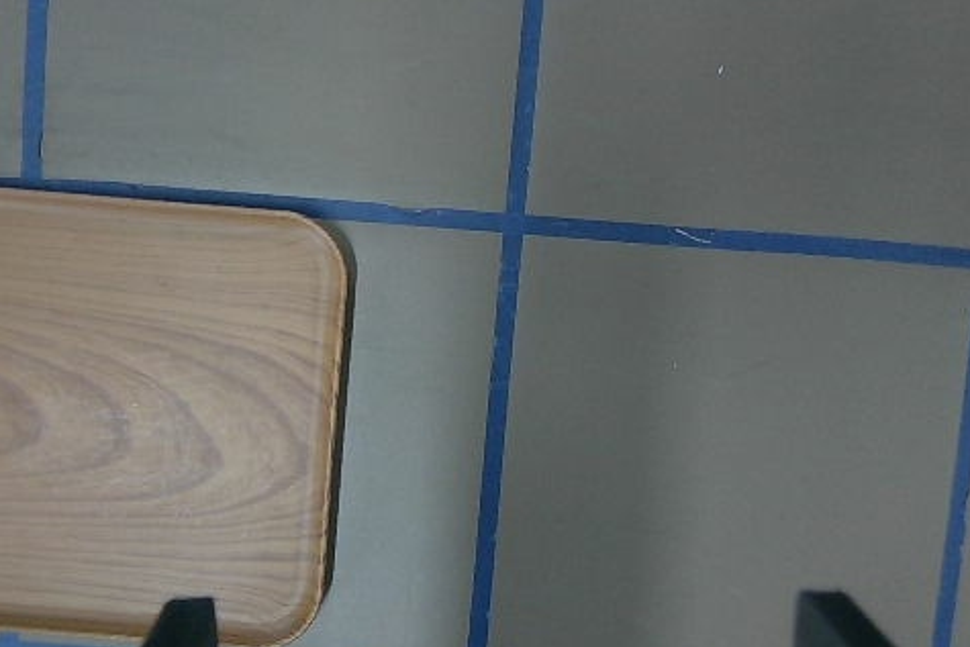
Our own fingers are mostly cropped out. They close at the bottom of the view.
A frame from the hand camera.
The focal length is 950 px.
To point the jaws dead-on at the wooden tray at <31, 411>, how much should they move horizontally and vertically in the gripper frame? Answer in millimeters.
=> It's 216 millimetres left and 46 millimetres down in the gripper's frame.
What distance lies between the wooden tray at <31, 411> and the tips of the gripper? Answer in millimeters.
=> 388 millimetres, roughly.
